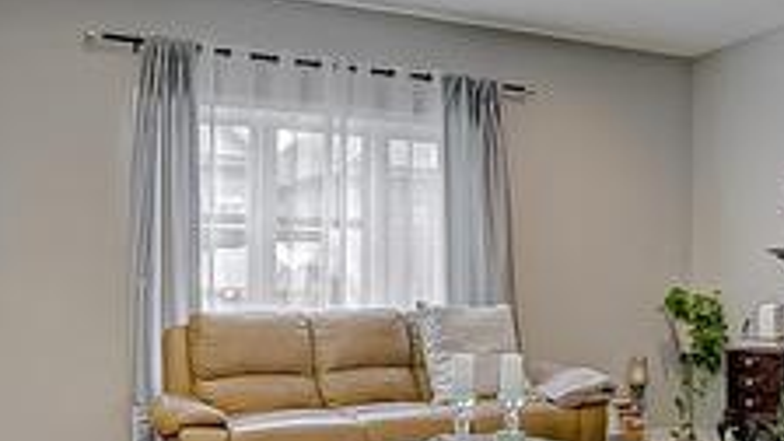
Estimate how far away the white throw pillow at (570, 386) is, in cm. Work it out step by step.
Opposite edges: (535, 393), (613, 382)
Real size: about 37.7 cm
Apparent size = sqrt((613 - 535)^2 + (393 - 382)^2) = 79 px
Focal length: about 860 px
Depth = focal length * real size / apparent size = 860 * 37.7 / 79 = 410.4 cm
